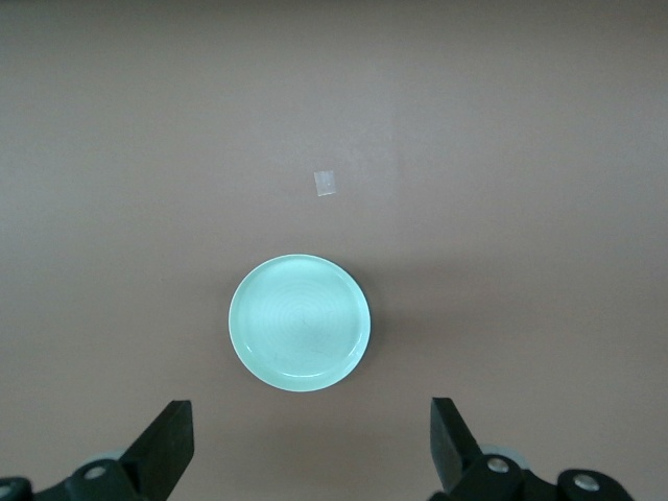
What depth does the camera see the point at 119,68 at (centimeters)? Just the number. 50.7
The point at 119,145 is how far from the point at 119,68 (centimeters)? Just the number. 9.6
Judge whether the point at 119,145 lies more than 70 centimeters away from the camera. no
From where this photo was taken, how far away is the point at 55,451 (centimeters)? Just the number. 57.4
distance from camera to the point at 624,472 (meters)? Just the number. 0.552
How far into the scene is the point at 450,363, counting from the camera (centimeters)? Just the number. 54.1
